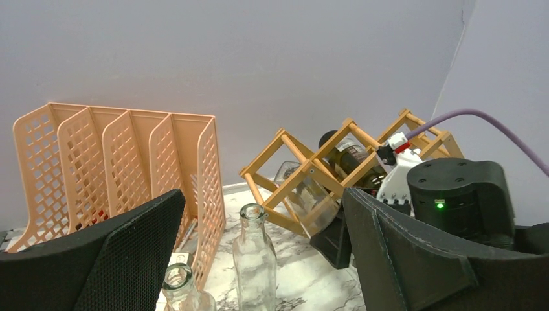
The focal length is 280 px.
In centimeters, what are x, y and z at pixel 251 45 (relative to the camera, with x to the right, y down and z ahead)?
(-5.4, -23.7, 58.6)

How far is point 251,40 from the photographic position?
581mm

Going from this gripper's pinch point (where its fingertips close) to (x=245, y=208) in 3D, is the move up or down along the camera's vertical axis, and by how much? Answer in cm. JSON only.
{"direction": "down", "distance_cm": 4.0}

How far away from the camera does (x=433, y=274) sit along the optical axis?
6.7 centimetres

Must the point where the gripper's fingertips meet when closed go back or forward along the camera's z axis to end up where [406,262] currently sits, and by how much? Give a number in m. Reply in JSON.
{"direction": "back", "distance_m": 0.068}

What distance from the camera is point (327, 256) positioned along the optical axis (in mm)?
366

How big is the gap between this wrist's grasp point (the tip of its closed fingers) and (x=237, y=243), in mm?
227

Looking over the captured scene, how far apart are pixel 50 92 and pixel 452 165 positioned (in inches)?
25.55

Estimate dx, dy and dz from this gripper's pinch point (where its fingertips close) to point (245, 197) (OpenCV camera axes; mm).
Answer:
(-76, 80, 578)

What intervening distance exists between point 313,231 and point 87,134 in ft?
1.49

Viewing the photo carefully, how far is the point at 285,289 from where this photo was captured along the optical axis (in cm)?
51.9

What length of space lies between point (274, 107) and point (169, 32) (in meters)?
0.28

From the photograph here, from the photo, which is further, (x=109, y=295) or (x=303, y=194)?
(x=303, y=194)

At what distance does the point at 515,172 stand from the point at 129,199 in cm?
89.1

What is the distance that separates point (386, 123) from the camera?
839mm

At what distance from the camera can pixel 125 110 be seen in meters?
0.51

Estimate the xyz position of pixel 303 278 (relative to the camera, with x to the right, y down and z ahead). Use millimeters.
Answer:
(51, 231, 541)

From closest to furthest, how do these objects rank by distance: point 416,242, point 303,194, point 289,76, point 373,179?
point 416,242 < point 303,194 < point 373,179 < point 289,76

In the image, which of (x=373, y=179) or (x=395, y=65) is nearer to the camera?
(x=373, y=179)

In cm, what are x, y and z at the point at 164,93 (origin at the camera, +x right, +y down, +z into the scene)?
(-23.5, -13.6, 58.1)

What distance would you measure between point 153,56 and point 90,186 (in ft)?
0.93

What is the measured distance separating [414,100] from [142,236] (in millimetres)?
875

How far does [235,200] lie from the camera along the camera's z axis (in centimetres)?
71.7

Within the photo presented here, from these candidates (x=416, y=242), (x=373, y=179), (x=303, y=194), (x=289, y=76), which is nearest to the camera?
(x=416, y=242)

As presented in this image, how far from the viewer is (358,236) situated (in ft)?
0.41

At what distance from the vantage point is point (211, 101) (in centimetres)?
62.3

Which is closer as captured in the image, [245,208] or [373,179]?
[245,208]
